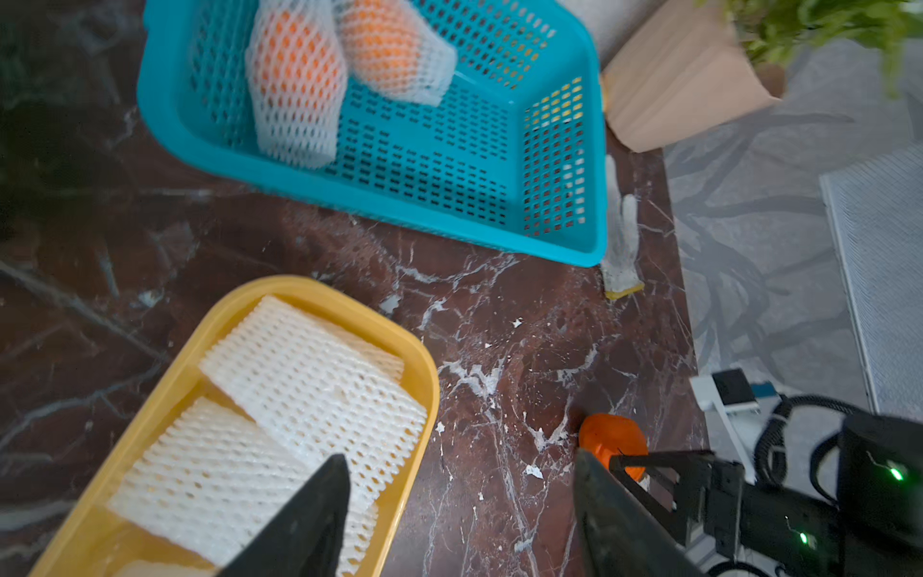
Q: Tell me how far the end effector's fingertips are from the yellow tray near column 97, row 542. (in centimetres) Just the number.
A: 21.3
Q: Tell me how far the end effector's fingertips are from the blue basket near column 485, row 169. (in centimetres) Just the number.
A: 35.1
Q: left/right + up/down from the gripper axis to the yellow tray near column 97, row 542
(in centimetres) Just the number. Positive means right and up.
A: (-18.7, -9.7)
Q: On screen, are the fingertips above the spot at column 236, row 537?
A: yes
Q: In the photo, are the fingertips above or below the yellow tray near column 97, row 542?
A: above
